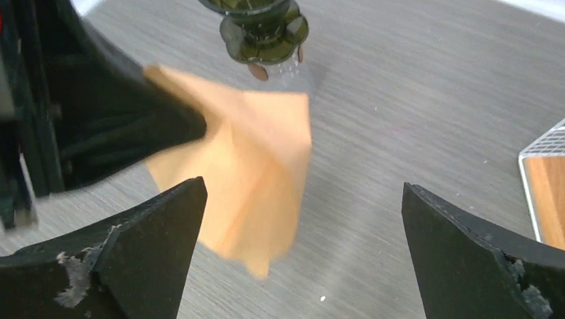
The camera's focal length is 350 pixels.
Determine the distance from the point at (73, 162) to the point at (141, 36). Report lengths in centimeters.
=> 49.8 centimeters
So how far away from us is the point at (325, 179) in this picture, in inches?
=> 17.8 inches
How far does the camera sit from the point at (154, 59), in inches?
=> 22.5 inches
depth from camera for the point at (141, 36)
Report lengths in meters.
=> 0.593 meters
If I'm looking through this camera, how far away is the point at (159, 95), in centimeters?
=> 17.2 centimeters
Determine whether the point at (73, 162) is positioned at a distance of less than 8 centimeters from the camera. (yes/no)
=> no
